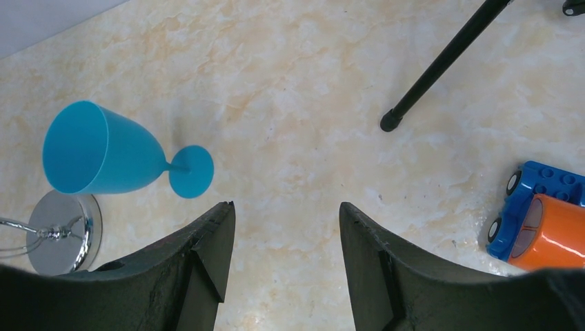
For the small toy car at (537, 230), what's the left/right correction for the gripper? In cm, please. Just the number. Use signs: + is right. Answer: 18.6
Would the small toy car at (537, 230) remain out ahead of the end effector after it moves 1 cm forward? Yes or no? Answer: yes
